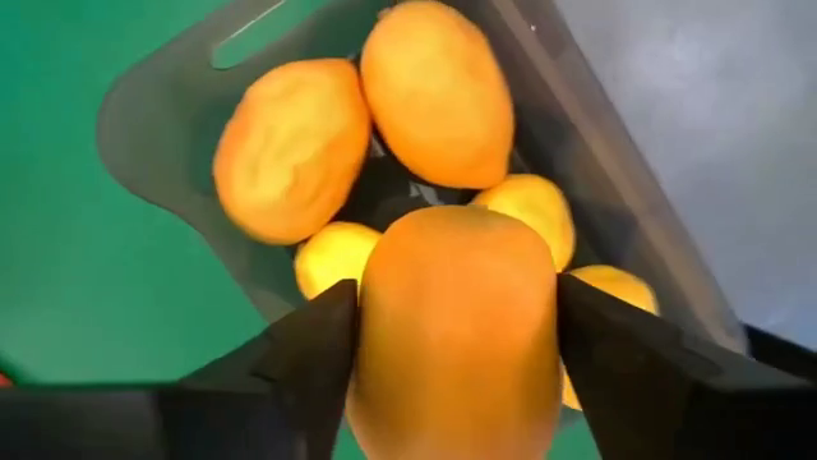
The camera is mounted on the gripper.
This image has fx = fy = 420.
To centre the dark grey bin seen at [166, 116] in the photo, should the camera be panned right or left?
left

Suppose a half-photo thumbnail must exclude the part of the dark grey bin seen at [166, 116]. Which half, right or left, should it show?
right

